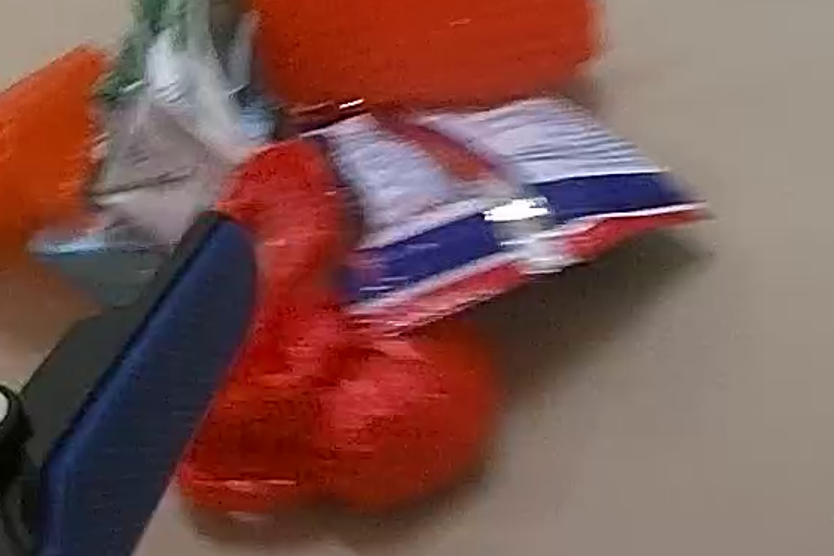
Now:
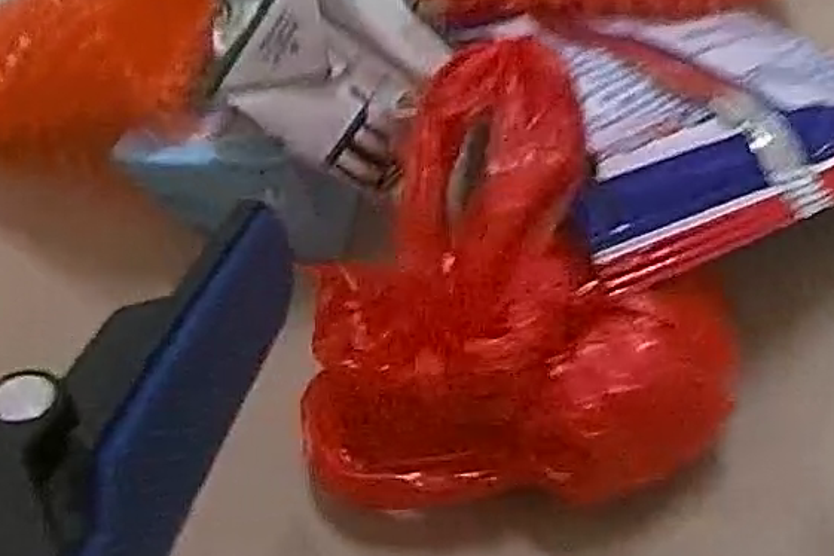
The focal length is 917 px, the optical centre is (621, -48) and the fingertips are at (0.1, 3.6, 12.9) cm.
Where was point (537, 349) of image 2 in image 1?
[313, 382]
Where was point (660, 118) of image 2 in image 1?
[437, 194]
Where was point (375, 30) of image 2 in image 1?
[210, 139]
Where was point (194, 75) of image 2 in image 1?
[84, 180]
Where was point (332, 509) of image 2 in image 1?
[192, 511]
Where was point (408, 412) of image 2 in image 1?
[225, 433]
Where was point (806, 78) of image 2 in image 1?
[577, 153]
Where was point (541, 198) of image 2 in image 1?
[308, 266]
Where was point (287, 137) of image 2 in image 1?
[155, 226]
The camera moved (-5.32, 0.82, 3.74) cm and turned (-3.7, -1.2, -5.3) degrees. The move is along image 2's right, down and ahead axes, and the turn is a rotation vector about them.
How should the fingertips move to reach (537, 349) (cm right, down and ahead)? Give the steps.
Match in image 1: (313, 382)
Lens distortion: too large to triangulate
Depth by eye: about 13.2 cm
Right of the camera: about -1.3 cm
Down from the camera: about 6.1 cm
From the fingertips = (right, down, depth) - fingertips = (-1.3, 6.1, 13.2) - (0.1, 3.6, 12.9) = (-1.4, 2.5, 0.3) cm
Is that point where the fingertips would close? no
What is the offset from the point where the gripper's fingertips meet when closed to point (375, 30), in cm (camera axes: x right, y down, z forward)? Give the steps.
Match in image 1: (210, 139)
Lens distortion: too large to triangulate
Depth by eye: about 17.7 cm
Right of the camera: about -4.9 cm
Down from the camera: about 1.5 cm
From the fingertips = (right, down, depth) - fingertips = (-4.9, 1.5, 17.7) - (0.1, 3.6, 12.9) = (-5.0, -2.1, 4.8) cm
Is that point where the fingertips would close? no
